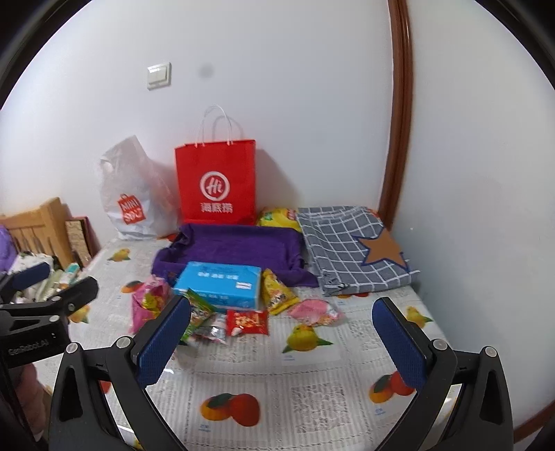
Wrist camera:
Input: Length of the straight line joining point [395, 297] and point [253, 318]? Give it in cm. Reply in plain English.
Output: Somewhere around 31.8 cm.
Input: How far off is point [195, 210] from whoever took this picture? Give it in cm. Reply in plain English.
Output: Close to 60.0 cm.
Input: How far is point [395, 297] from me, looking through this camera? Give it in cm. Reply in plain English.
Output: Estimated at 42.6 cm.
Input: Which one's further back, point [253, 318] or point [350, 258]? Reply in plain English.
Output: I think point [350, 258].
Input: quick check: point [285, 224] or point [276, 323] closer to cam? Reply in plain English.
Output: That's point [276, 323].
Input: Give me the depth of point [184, 293]. Give it in cm. Reply in plain English.
Output: 35.1 cm or so.
